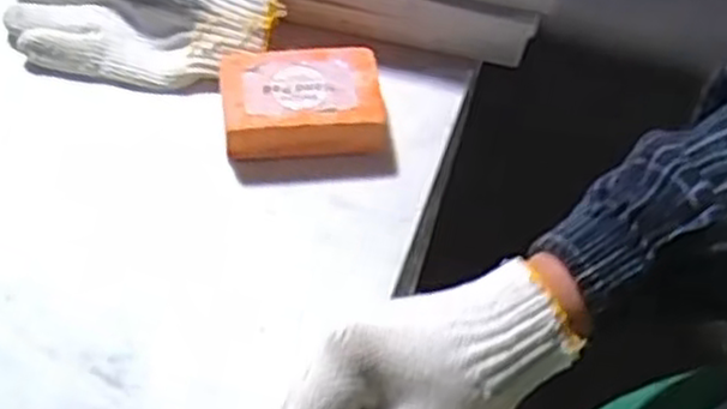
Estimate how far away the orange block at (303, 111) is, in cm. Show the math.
Edge pixels: (222, 106), (386, 107)
True size ≈ 9.7 cm
Size in the image = √((386 - 222)² + (107 - 106)²) = 164 px
Focal length ≈ 880 px
Distance = focal length · true size / size in the image = 880 · 9.7 / 164 = 52.0 cm
